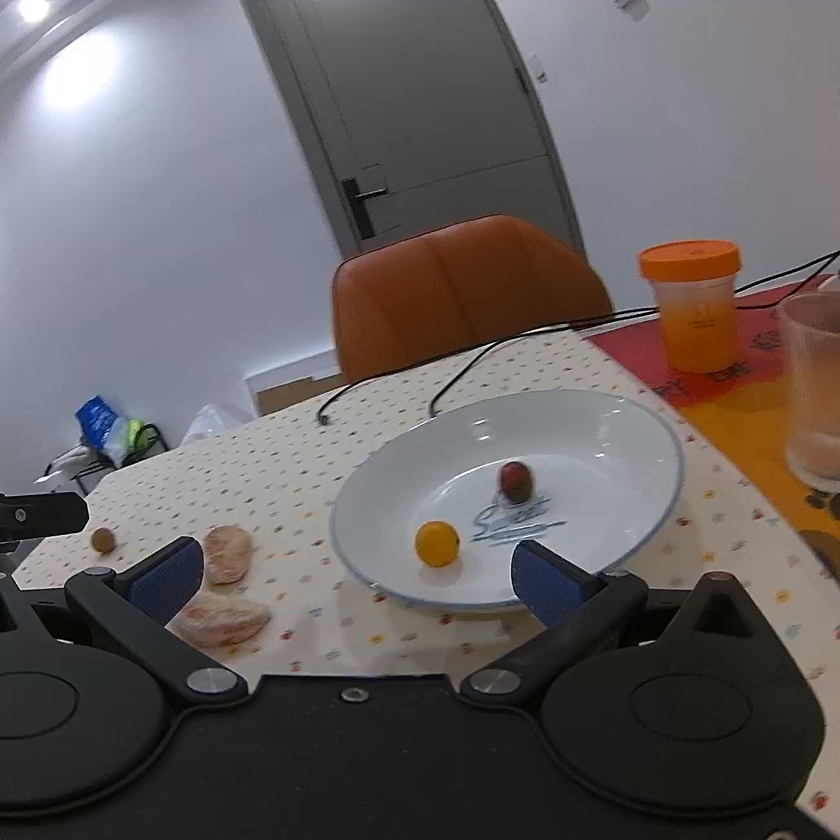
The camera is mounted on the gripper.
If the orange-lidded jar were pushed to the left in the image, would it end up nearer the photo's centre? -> Yes
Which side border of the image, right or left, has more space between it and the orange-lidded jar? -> Left
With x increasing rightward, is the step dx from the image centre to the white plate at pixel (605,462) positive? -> Yes
